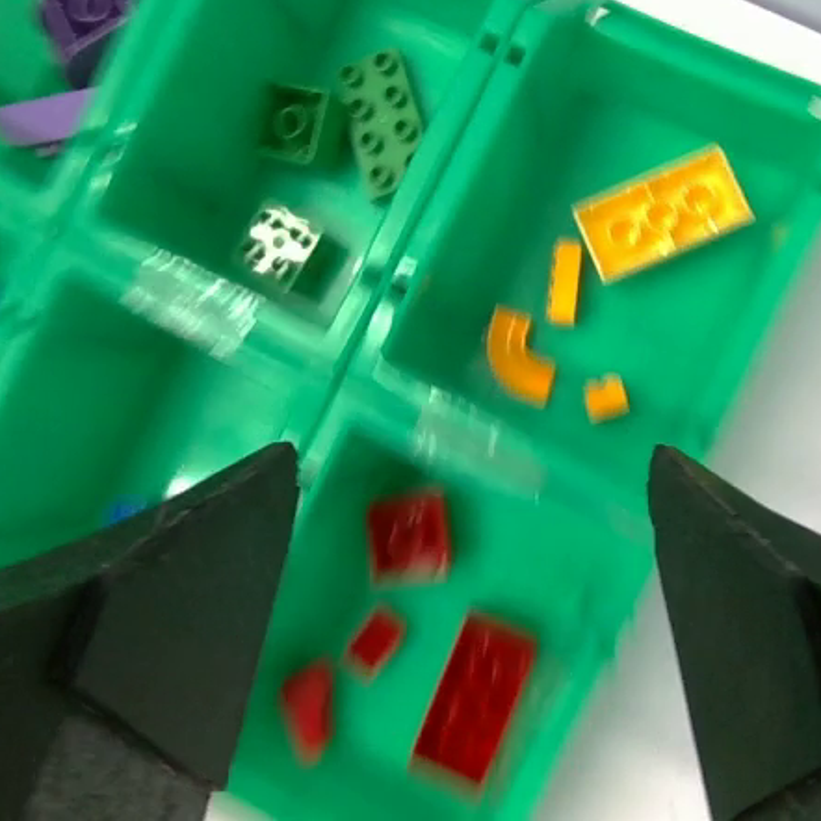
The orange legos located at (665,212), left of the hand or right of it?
right
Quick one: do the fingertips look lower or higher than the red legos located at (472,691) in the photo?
higher
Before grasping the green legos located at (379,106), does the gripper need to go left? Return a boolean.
true
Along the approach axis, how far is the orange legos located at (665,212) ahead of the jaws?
around 15.7 cm
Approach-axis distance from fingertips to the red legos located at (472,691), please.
around 0.7 cm
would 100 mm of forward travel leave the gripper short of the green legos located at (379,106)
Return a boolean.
true
